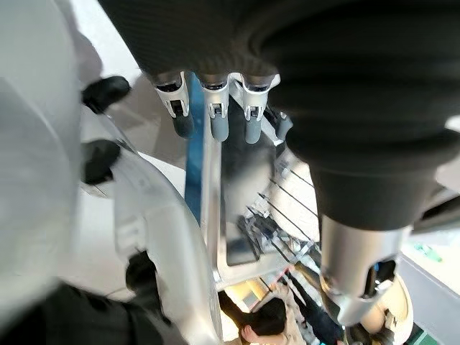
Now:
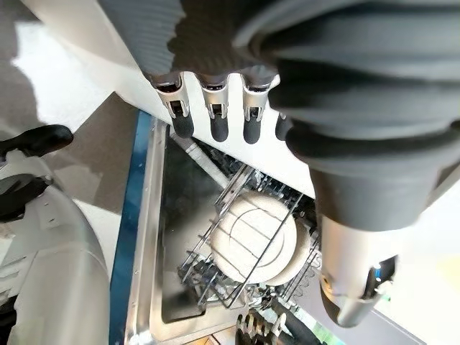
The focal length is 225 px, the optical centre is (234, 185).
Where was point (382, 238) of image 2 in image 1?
on the gripper
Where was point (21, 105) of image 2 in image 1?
[81, 57]
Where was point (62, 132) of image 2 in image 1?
[120, 84]
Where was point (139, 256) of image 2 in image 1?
[205, 209]
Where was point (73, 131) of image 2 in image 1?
[129, 80]
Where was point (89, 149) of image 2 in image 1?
[145, 100]
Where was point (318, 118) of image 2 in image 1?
on the gripper
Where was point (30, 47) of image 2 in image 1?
out of view
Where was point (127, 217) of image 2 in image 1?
[191, 173]
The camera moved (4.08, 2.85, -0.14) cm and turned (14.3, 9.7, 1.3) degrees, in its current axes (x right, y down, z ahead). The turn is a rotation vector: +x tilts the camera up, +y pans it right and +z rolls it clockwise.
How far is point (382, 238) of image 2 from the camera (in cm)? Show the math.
In image 1: it moves with the camera, so can't triangulate
Depth by eye ≈ 8.1 cm
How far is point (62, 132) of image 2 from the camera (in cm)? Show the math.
In image 1: (120, 84)
Lens distortion: small
Corrected for the turn = (120, 84) rotated by (-14.3, -9.7, -1.3) degrees = (77, 142)
Parallax in x = 77 - 62 = 15 px
Pixels from centre = 77 - 234 = -157 px
Depth = (focal length · move right - pixels from centre · move ahead) / parallax = (225 · 4.08 - (-157) · (-0.14)) / 15 = (918 - 21.98) / 15 = 896.02 / 15 = 59.7 cm
